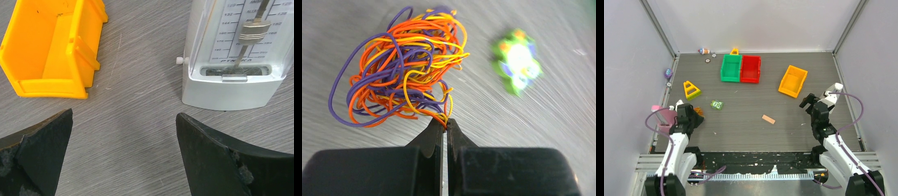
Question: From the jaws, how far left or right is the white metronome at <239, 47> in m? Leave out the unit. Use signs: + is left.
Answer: -0.091

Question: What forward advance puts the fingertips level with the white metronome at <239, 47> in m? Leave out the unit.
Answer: 0.038

